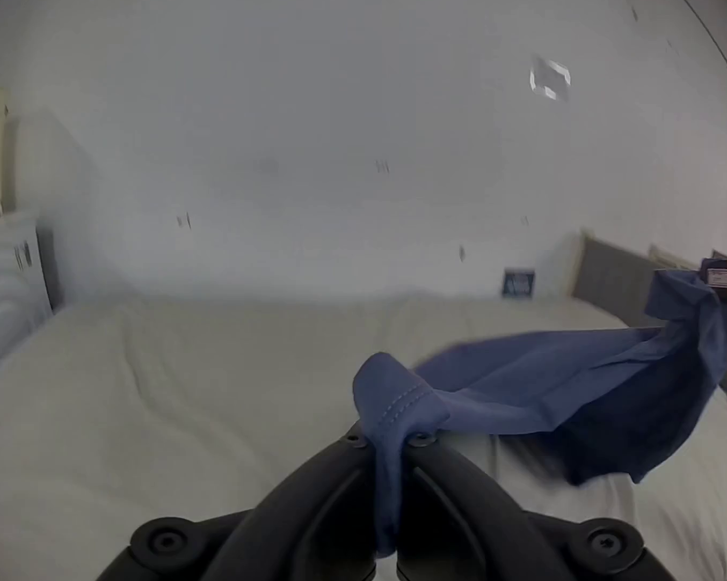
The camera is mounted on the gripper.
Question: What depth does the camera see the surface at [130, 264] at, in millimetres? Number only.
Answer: 889

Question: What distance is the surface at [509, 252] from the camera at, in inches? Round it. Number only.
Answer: 45

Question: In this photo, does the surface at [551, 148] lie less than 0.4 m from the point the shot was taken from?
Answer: Nope.

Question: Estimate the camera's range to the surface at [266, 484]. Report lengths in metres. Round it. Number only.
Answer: 0.35

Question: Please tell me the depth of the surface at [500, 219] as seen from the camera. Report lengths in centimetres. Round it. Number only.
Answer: 108

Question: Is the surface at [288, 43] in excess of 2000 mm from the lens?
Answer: Nope.

